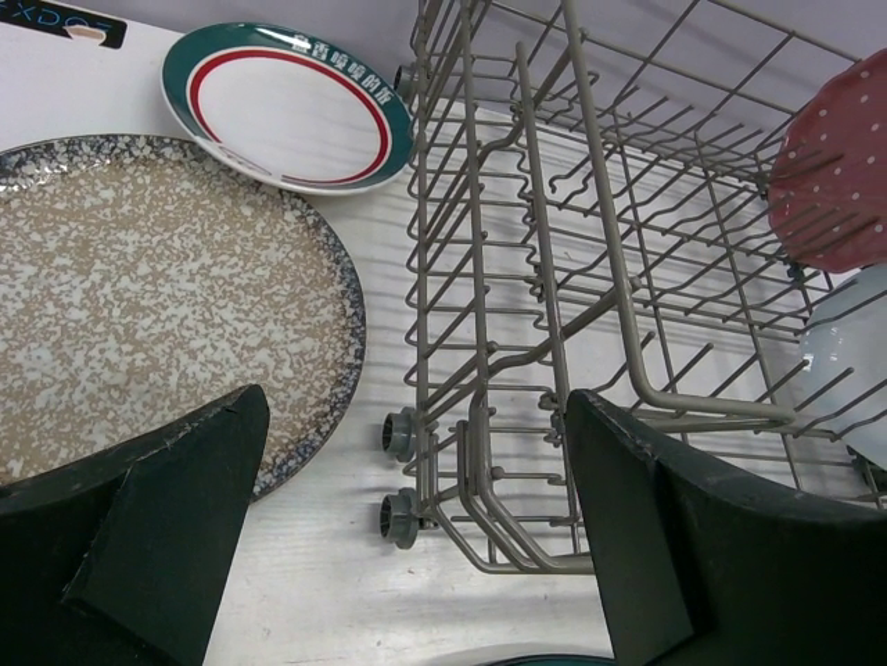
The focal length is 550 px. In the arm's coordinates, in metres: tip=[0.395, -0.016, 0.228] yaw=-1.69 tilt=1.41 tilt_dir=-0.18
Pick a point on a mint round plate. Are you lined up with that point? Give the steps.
Mint round plate: at (282, 104)
Spot straight below the gripper: (298, 532)
Gap right in the image ≈ -0.060 m
Gap up in the image ≈ 0.331 m
Image right, in the arm's axes = (cos(yaw), sin(yaw)) = (cos(-1.69), sin(-1.69)) = (-0.119, -0.993)
Image up, in the arm's axes = (-sin(yaw), cos(yaw)) = (0.993, -0.119)
Move = gap right × image right + gap up × image up = -0.060 × (-0.119, -0.993) + 0.331 × (0.993, -0.119) = (0.336, 0.020) m
Target = tip + move = (0.395, -0.016) + (0.336, 0.020) = (0.731, 0.004) m
Distance to move = √(0.336² + 0.020²) = 0.337 m
Lined up (within 0.02 m)? 0.337 ≥ 0.02, so no
